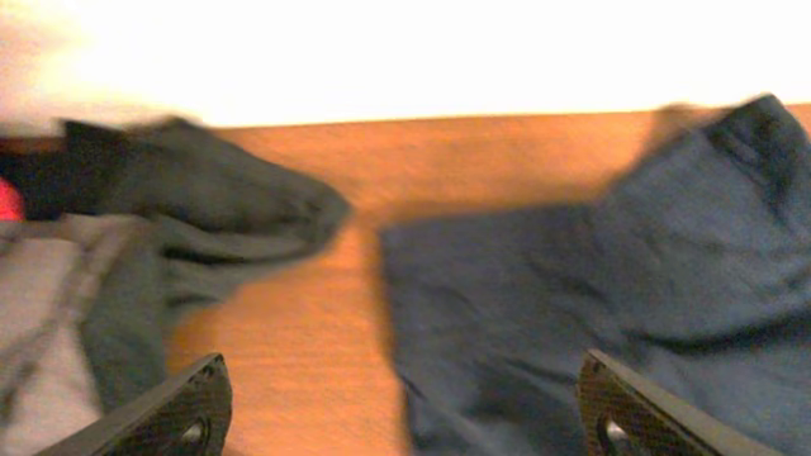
how far to the dark garment at (x=657, y=276) from the fingertips
Round it. Reply in plain English. Measured from the fingertips, the dark garment at (x=657, y=276) is 36 centimetres away.
